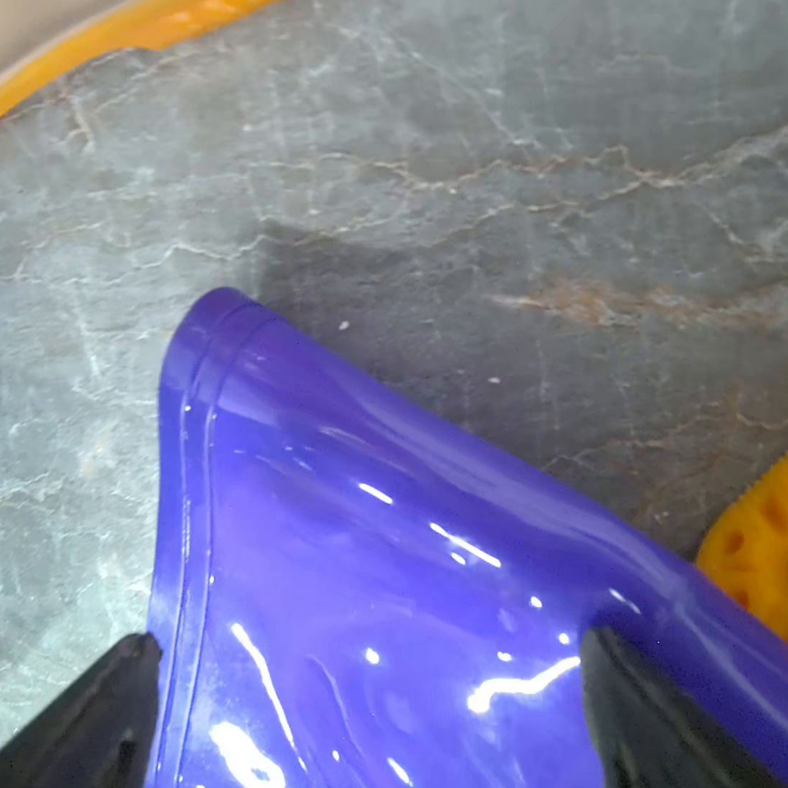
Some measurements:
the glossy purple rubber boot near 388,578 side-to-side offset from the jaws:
right by 0.003 m
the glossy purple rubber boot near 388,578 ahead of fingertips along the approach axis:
0.027 m
